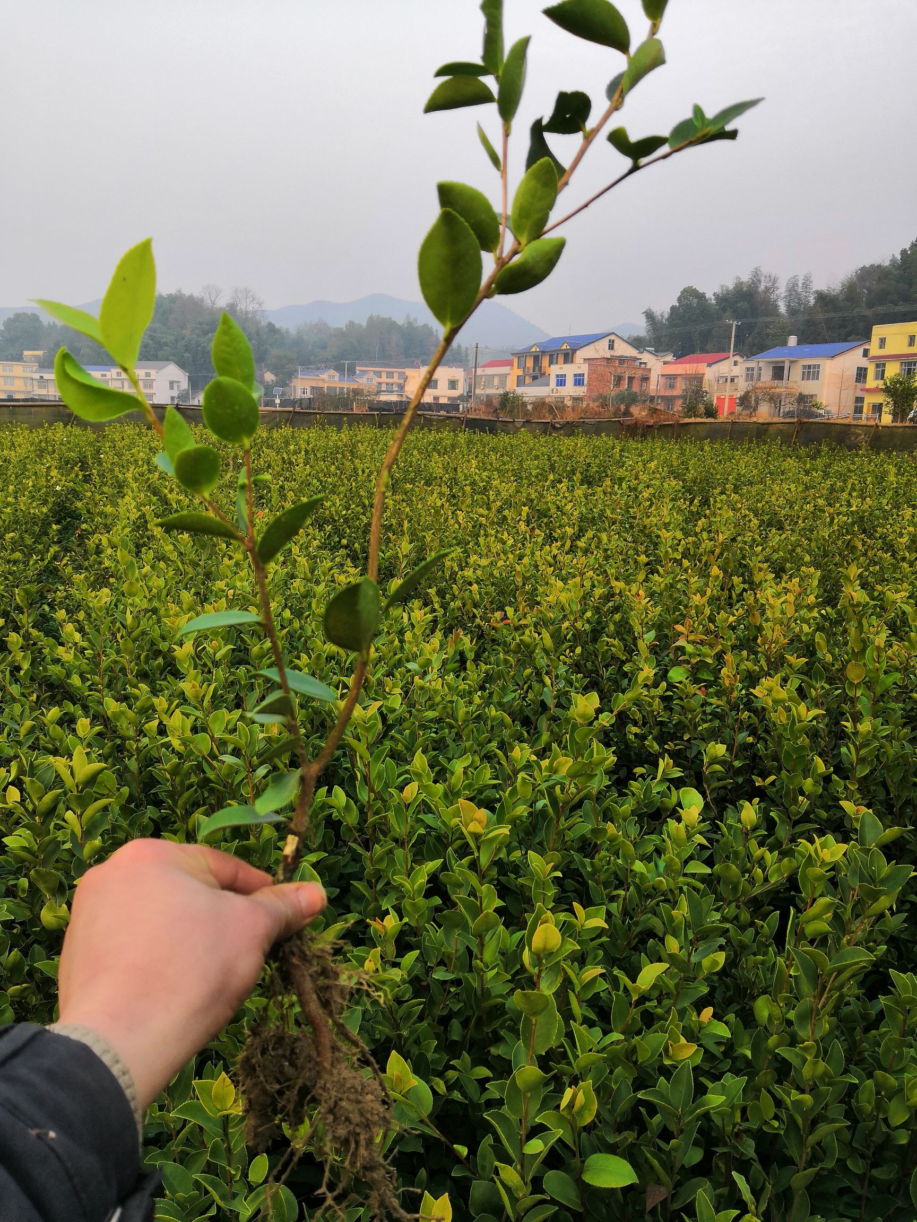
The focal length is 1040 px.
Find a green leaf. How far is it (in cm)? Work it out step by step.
Position in the image: (129, 304)
Edges: (118, 363), (146, 238)
Apparent size = √((146 − 118)² + (363 − 238)²) = 128 px
Real size ≈ 6.5 cm
Depth = focal length × real size ÷ apparent size = 1040 × 6.5 ÷ 128 = 52.8 cm
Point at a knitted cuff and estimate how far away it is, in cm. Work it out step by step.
Position in the image: (106, 1061)
Edges: (72, 1023), (142, 1139)
Apparent size = √((142 − 72)² + (1139 − 1023)²) = 135 px
Real size ≈ 6.8 cm
Depth = focal length × real size ÷ apparent size = 1040 × 6.8 ÷ 135 = 52.4 cm
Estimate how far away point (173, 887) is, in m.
0.559
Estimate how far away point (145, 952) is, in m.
0.536
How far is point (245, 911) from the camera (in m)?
0.573
